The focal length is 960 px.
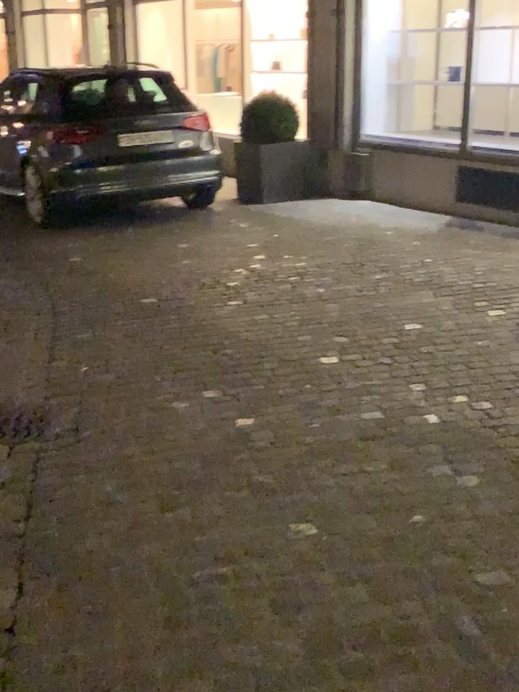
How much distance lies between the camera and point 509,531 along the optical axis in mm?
2892

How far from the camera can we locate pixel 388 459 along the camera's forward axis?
136 inches

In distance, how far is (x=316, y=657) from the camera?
2320 millimetres

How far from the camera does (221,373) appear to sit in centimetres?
447

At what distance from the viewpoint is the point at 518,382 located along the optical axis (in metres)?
4.14

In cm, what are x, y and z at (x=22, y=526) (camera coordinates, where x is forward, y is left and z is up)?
(307, 75, -57)

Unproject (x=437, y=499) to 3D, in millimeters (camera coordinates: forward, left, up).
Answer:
(3115, -579, -500)

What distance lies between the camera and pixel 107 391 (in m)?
4.30

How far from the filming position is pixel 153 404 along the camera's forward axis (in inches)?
162

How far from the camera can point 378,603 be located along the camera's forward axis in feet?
8.33

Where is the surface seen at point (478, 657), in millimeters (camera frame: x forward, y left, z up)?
(2298, -522, -744)

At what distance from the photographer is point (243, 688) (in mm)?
2216
